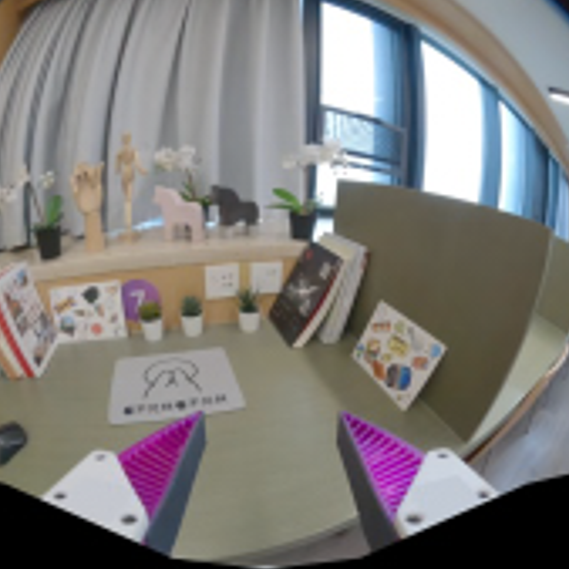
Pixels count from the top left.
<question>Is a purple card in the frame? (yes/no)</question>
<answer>Yes.</answer>
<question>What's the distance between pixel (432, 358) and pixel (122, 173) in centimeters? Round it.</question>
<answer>I get 87 centimeters.</answer>
